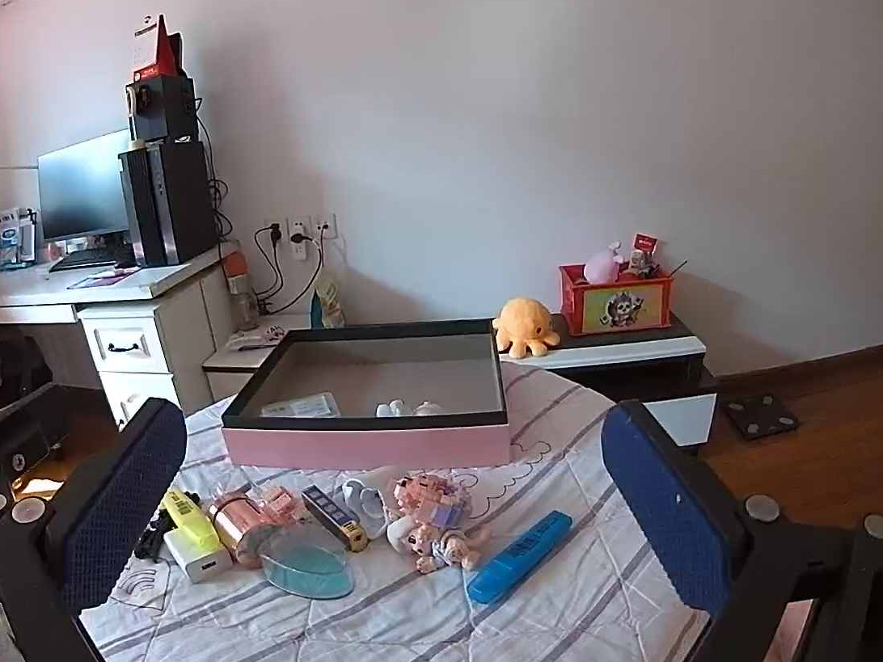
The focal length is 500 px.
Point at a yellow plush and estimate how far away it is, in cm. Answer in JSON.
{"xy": [522, 324], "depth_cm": 132.9}
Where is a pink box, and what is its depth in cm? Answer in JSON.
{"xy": [446, 364], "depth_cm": 64.5}
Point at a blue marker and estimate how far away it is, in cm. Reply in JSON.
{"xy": [500, 576], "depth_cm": 28.4}
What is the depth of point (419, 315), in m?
1.675
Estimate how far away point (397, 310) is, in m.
1.683
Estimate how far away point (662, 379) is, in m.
1.252
